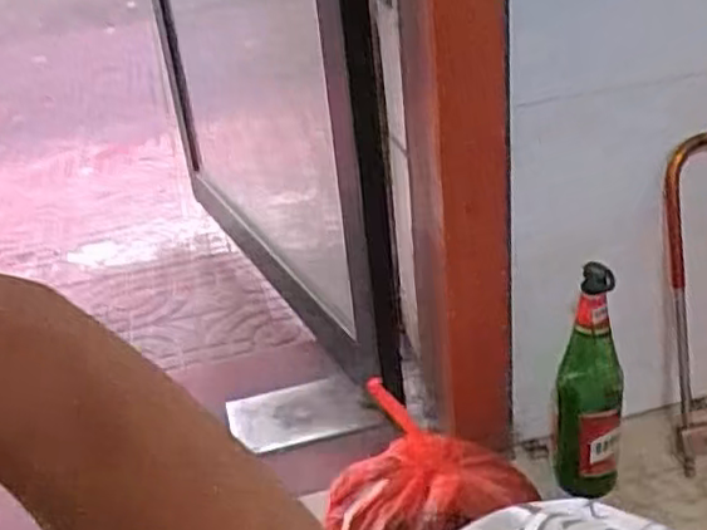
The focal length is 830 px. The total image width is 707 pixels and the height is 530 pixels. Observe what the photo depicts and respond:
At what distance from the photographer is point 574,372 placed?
887 mm

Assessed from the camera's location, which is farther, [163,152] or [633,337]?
[163,152]

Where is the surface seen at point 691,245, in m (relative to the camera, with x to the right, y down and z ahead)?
(0.427, -0.025, 1.048)

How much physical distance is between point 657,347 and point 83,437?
964 millimetres

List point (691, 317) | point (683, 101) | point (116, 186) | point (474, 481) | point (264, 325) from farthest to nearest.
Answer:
point (116, 186)
point (264, 325)
point (691, 317)
point (683, 101)
point (474, 481)

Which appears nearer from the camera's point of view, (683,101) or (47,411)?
(47,411)

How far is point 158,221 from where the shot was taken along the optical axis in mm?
1667

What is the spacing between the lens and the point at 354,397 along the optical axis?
3.617 feet

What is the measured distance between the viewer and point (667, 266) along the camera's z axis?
1005 mm

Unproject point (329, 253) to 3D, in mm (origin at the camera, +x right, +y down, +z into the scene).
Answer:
(-43, -21, 1494)

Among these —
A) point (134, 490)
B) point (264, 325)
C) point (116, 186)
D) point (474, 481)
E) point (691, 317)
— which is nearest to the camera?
point (134, 490)

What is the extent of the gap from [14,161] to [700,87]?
62.90 inches

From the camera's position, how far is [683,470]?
0.948m

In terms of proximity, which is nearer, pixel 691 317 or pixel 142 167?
pixel 691 317

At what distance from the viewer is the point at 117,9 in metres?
2.578

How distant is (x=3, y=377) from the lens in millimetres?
226

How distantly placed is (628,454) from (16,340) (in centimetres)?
86.0

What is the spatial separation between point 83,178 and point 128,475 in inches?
68.58

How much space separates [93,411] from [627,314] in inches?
36.05

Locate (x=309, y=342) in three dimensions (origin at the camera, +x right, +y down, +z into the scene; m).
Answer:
(-0.068, 0.120, 1.302)

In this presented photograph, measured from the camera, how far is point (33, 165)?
1955 millimetres

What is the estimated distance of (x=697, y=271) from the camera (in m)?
1.073

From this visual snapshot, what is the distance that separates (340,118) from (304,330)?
18.24 inches
